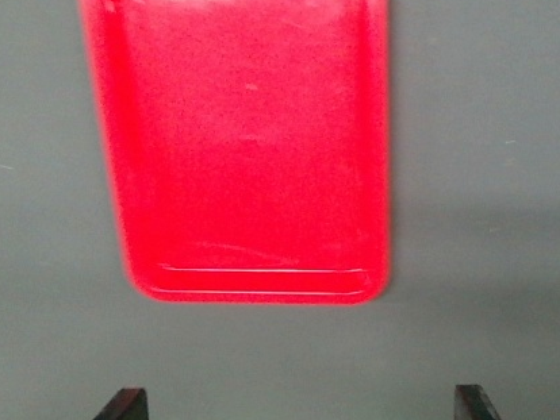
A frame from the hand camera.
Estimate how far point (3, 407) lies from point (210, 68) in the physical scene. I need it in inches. 19.9
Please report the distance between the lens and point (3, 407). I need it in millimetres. 685
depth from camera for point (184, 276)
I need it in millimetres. 568
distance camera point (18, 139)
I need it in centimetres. 57.0
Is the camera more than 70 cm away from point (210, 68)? No.
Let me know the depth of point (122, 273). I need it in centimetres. 59.3
